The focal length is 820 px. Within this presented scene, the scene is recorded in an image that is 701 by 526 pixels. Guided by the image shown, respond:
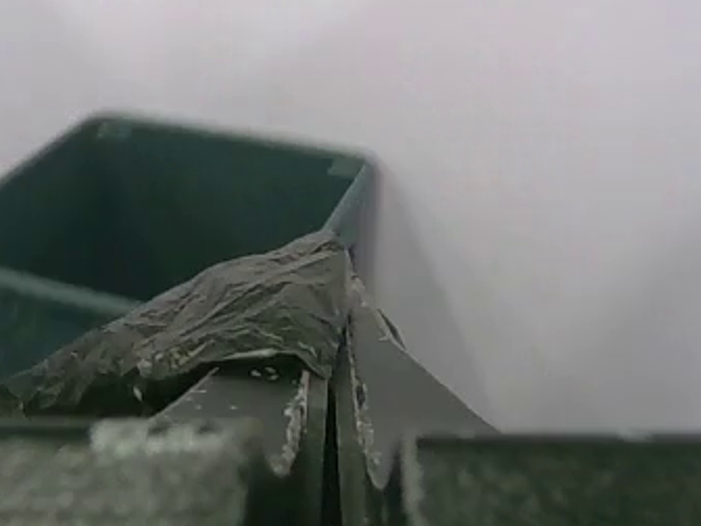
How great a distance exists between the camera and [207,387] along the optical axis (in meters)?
0.093

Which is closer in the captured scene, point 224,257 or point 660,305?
point 660,305

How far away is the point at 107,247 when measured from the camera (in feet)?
2.882

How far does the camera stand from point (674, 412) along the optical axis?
0.798 metres

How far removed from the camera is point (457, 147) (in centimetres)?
71.7

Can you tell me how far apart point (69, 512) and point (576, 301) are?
76.6 cm

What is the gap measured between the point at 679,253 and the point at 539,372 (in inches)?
7.85

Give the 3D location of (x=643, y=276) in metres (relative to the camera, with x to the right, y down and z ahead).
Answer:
(0.258, 0.011, 0.725)

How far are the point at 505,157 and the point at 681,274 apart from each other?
18.1 cm

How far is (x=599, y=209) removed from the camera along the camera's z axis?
0.703 m

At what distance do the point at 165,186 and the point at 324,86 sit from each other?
0.721ft

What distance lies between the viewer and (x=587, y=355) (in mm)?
798

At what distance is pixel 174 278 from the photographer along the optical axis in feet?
2.998

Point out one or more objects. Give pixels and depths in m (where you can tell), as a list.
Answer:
- bag film [207, 322]
- bin [147, 209]: 0.872 m

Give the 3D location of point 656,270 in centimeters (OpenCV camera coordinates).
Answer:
(26.6, 0.6, 71.8)

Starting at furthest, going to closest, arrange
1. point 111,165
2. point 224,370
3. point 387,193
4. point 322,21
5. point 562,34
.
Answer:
point 111,165
point 387,193
point 322,21
point 562,34
point 224,370

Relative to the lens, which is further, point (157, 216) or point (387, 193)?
point (157, 216)

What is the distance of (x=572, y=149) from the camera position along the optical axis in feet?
2.229
